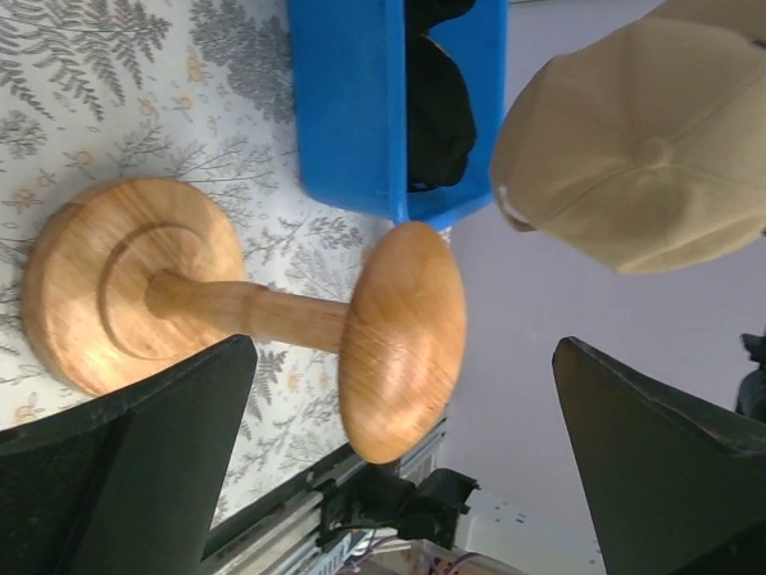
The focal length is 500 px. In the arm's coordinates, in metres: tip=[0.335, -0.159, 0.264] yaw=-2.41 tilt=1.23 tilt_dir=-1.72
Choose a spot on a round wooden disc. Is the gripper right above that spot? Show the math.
Round wooden disc: at (123, 231)
Where the gripper would land: left of the picture
Offset right in the picture ≈ 0.079 m
Offset up in the picture ≈ 0.007 m
Picture right, in the arm's axes = (cos(yaw), sin(yaw)) = (cos(-2.41), sin(-2.41)) = (-0.744, -0.668)
Picture up, in the arm's axes = (-sin(yaw), cos(yaw)) = (0.668, -0.744)
Move = offset right × picture right + offset up × picture up = 0.079 × (-0.744, -0.668) + 0.007 × (0.668, -0.744) = (-0.054, -0.058) m
Target = tip + move = (0.335, -0.159) + (-0.054, -0.058) = (0.281, -0.217) m
Distance to move = √((-0.054)² + (-0.058)²) = 0.079 m
Lined up (within 0.02 m)? 0.079 ≥ 0.02, so no
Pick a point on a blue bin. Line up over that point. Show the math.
Blue bin: at (347, 9)
Where the gripper would land: left of the picture
Offset right in the picture ≈ 0.253 m
Offset up in the picture ≈ 0.169 m
Picture right, in the arm's axes = (cos(yaw), sin(yaw)) = (cos(-2.41), sin(-2.41)) = (-0.744, -0.668)
Picture up, in the arm's axes = (-sin(yaw), cos(yaw)) = (0.668, -0.744)
Move = offset right × picture right + offset up × picture up = 0.253 × (-0.744, -0.668) + 0.169 × (0.668, -0.744) = (-0.075, -0.295) m
Target = tip + move = (0.335, -0.159) + (-0.075, -0.295) = (0.260, -0.454) m
Distance to move = √((-0.075)² + (-0.295)²) = 0.304 m
Lined up before moving (within 0.02 m)? 0.304 ≥ 0.02, so no
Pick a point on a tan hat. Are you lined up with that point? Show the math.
Tan hat: at (651, 148)
Where the gripper would land: left of the picture
Offset right in the picture ≈ 0.189 m
Offset up in the picture ≈ 0.058 m
Picture right, in the arm's axes = (cos(yaw), sin(yaw)) = (cos(-2.41), sin(-2.41)) = (-0.744, -0.668)
Picture up, in the arm's axes = (-sin(yaw), cos(yaw)) = (0.668, -0.744)
Move = offset right × picture right + offset up × picture up = 0.189 × (-0.744, -0.668) + 0.058 × (0.668, -0.744) = (-0.102, -0.169) m
Target = tip + move = (0.335, -0.159) + (-0.102, -0.169) = (0.233, -0.328) m
Distance to move = √((-0.102)² + (-0.169)²) = 0.197 m
Lined up (within 0.02 m)? 0.197 ≥ 0.02, so no
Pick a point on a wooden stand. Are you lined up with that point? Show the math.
Wooden stand: at (132, 281)
Where the gripper would land: left of the picture
Offset right in the picture ≈ 0.077 m
Offset up in the picture ≈ -0.023 m
Picture right, in the arm's axes = (cos(yaw), sin(yaw)) = (cos(-2.41), sin(-2.41)) = (-0.744, -0.668)
Picture up, in the arm's axes = (-sin(yaw), cos(yaw)) = (0.668, -0.744)
Move = offset right × picture right + offset up × picture up = 0.077 × (-0.744, -0.668) + (-0.023) × (0.668, -0.744) = (-0.073, -0.034) m
Target = tip + move = (0.335, -0.159) + (-0.073, -0.034) = (0.262, -0.193) m
Distance to move = √((-0.073)² + (-0.034)²) = 0.081 m
Lined up (within 0.02 m)? 0.081 ≥ 0.02, so no
